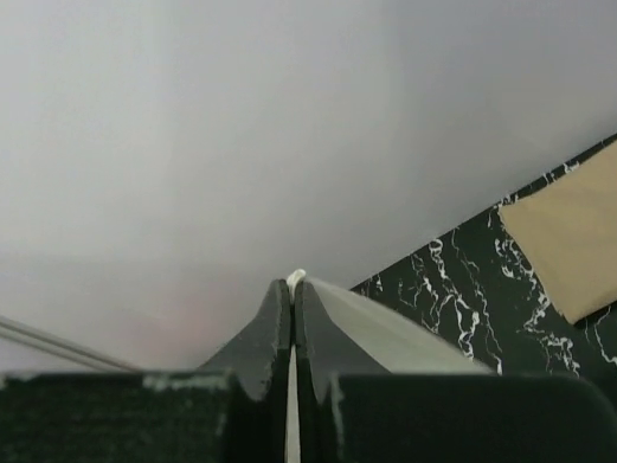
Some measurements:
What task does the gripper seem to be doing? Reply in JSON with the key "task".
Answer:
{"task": "handling a piece of white material"}
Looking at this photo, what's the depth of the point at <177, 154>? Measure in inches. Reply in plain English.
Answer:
Measured from the camera, the point at <177, 154> is 27.1 inches away.
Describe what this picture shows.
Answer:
A dark gripper is closed at a piece of white material above a black marble-patterned surface, with a flat tan item at the right and a large pale grey area filling much of the view.
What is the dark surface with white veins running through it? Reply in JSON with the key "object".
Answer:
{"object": "black marble-patterned surface"}
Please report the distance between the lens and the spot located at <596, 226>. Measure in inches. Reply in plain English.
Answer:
The spot located at <596, 226> lies at roughly 25.5 inches from the camera.
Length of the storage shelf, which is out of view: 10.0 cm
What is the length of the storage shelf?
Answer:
The storage shelf is 10.0 cm long.
